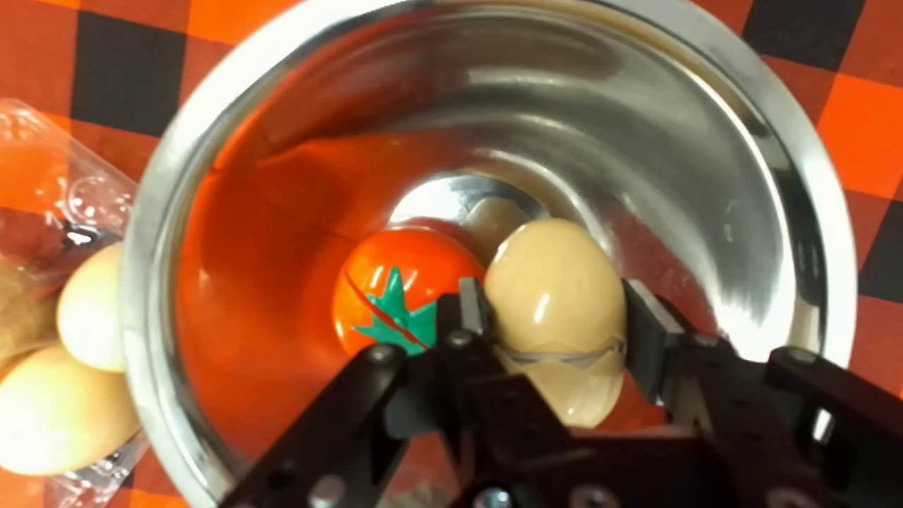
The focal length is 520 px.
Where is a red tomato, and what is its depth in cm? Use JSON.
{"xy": [405, 267], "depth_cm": 17.6}
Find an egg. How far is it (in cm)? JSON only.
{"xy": [89, 298], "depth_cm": 16.6}
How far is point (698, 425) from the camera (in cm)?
9.7
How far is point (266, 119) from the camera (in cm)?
15.0
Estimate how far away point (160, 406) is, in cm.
15.3
